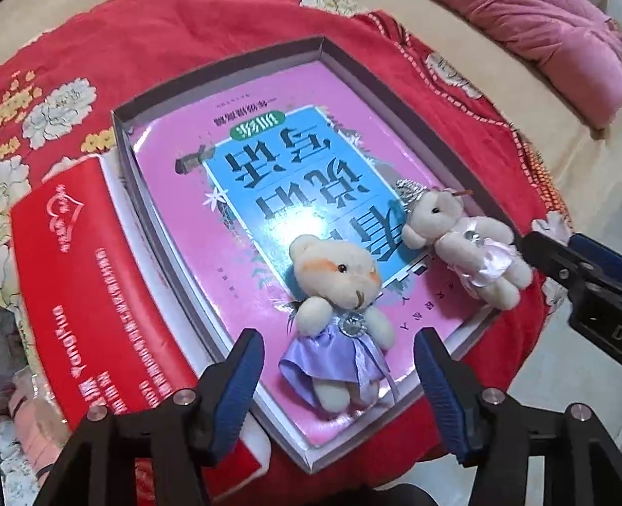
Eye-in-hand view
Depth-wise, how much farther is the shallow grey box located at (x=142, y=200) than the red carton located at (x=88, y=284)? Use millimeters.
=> roughly 88 millimeters
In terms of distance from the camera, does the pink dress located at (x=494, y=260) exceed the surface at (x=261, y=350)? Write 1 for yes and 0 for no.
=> 1
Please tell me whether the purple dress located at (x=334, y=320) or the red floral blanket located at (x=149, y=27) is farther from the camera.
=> the red floral blanket
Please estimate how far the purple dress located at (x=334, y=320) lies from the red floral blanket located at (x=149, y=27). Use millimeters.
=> roughly 439 millimeters
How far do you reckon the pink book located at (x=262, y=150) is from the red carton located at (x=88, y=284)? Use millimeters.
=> roughly 172 millimeters
